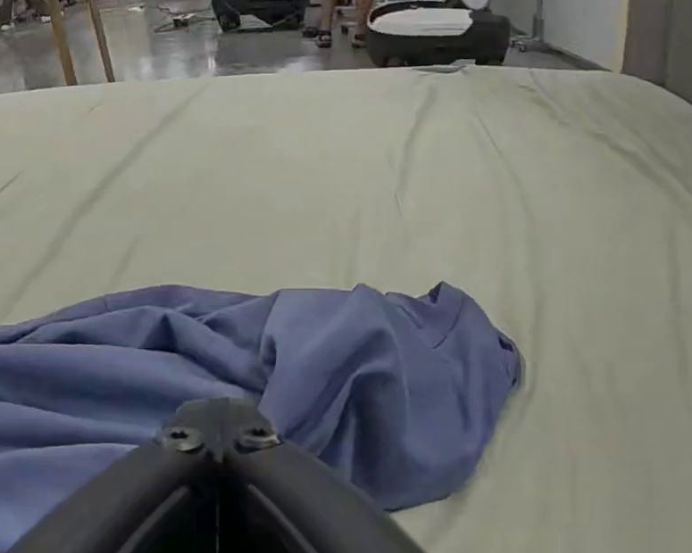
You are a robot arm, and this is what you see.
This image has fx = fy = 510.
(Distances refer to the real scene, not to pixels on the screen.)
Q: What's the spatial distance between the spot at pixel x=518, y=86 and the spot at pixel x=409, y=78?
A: around 20.6 centimetres
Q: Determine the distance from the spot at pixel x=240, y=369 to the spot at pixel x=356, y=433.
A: around 7.6 centimetres
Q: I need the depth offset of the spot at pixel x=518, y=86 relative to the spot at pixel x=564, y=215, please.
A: around 36.3 centimetres
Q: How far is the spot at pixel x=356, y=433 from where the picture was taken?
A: around 24.7 centimetres
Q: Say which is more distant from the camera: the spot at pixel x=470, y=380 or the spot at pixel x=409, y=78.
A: the spot at pixel x=409, y=78
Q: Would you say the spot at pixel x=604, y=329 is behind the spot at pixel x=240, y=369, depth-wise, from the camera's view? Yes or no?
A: yes
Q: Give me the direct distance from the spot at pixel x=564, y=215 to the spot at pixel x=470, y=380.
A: around 26.5 centimetres
